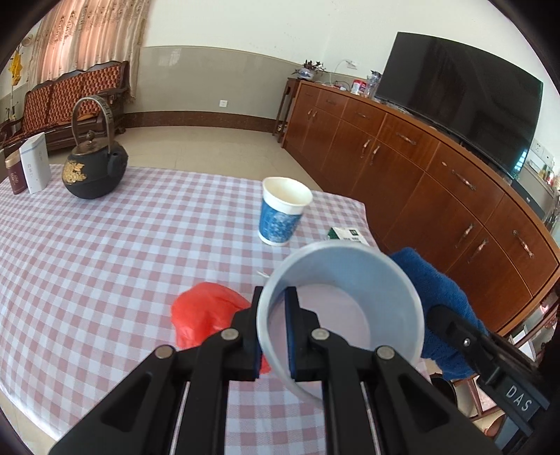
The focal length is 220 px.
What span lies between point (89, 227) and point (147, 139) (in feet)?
6.23

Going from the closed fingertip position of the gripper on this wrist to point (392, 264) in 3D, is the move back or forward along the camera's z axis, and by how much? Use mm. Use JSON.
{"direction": "back", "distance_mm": 30}

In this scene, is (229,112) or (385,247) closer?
(385,247)

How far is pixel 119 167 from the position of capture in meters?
0.29

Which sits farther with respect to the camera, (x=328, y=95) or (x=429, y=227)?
(x=328, y=95)

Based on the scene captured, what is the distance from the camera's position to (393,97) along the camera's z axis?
3.543 feet

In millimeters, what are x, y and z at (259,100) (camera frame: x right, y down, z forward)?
(-164, -1602, 2112)

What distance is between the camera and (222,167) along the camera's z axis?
4.899ft

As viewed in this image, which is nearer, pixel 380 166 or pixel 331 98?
pixel 380 166

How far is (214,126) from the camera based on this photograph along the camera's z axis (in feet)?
7.20

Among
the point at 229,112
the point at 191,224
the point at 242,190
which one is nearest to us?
the point at 191,224

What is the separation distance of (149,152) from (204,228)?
64.34 inches

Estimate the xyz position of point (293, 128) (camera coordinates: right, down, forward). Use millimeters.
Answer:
(188, -1062, 1871)

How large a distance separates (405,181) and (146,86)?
253.7cm

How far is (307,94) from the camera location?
156.9cm

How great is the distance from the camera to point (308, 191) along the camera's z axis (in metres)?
0.29

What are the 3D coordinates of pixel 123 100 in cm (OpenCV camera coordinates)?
(-157.3, -143.6, 146.4)

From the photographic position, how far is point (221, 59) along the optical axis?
1.63 m

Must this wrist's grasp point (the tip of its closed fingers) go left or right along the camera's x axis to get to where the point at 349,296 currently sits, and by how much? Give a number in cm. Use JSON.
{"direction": "right", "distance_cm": 4.6}

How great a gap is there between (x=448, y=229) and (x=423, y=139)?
0.43m

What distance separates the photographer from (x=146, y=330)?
17.9 cm

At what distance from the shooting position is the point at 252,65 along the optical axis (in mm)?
1764

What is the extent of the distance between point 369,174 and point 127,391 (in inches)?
50.58

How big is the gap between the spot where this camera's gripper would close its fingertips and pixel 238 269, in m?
0.15

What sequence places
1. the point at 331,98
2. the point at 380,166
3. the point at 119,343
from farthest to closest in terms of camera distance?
the point at 331,98, the point at 380,166, the point at 119,343

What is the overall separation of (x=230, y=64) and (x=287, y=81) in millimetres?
682

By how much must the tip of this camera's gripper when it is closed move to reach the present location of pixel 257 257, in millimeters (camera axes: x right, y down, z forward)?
(-22, -8, 163)
